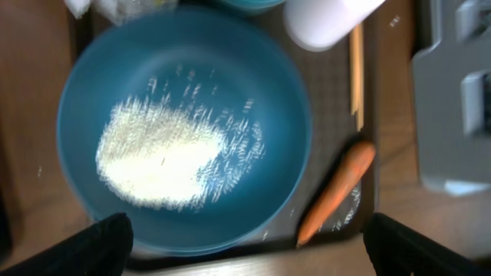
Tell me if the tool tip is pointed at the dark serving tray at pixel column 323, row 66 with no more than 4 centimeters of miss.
no
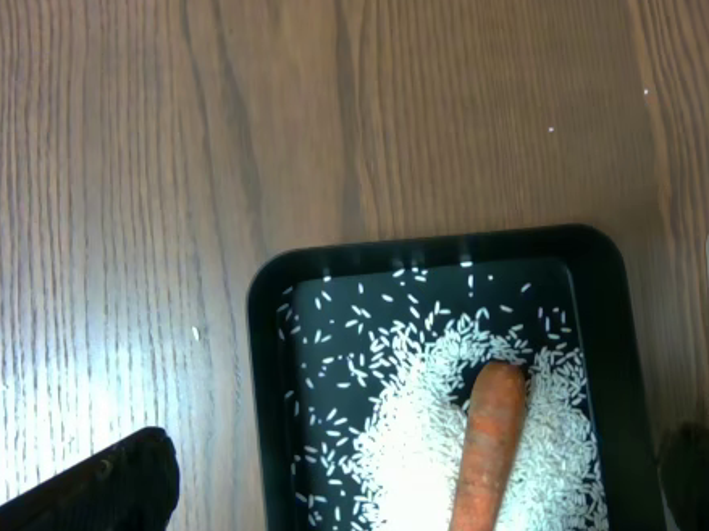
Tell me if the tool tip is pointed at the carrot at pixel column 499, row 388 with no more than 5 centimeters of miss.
no
